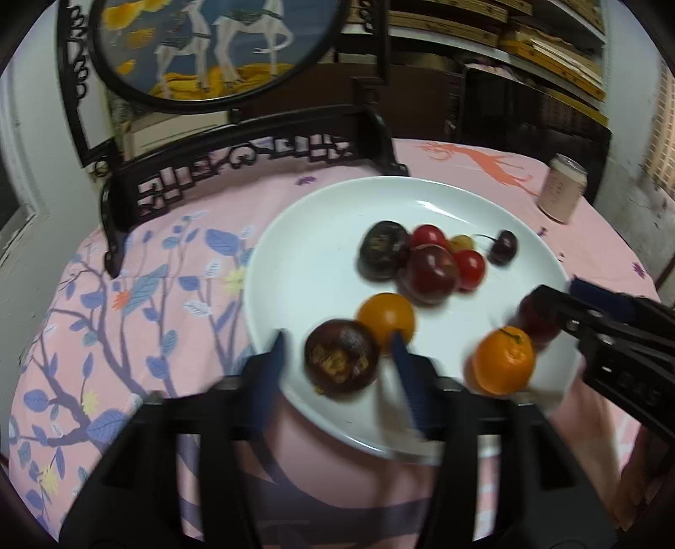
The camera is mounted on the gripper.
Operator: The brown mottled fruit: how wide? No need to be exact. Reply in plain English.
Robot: 4 cm or so.
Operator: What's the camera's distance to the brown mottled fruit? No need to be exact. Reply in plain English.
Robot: Approximately 12 cm.
